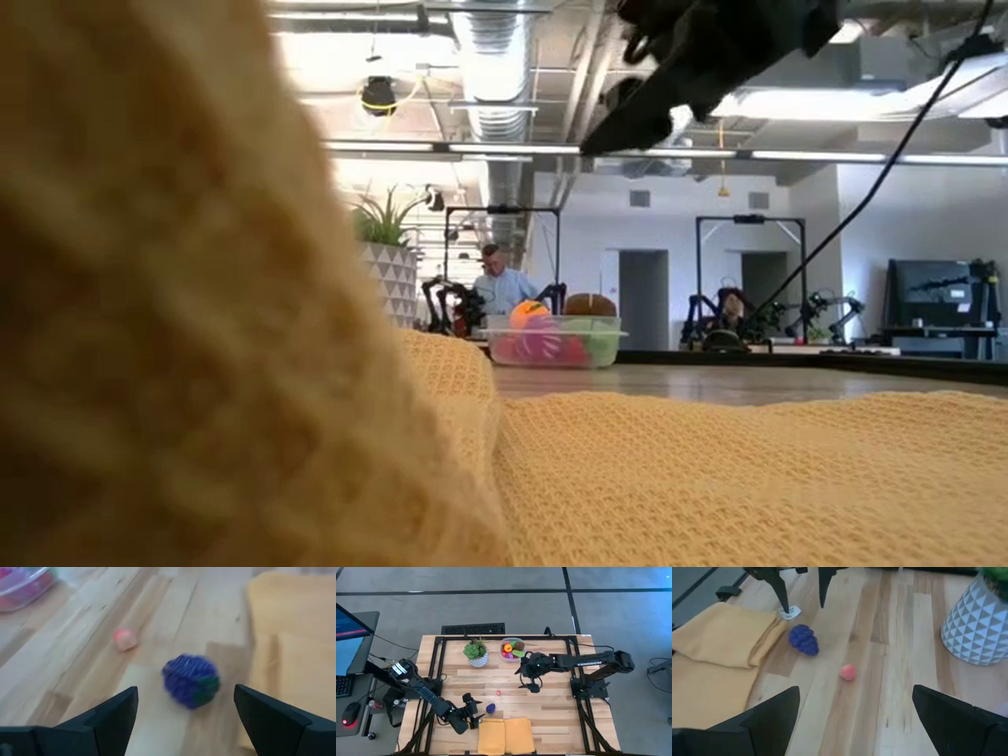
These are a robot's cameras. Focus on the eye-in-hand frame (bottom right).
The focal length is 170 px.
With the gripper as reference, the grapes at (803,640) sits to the left.
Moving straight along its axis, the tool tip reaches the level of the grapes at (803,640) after 20.6cm.
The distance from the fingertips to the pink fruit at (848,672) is 18.2cm.
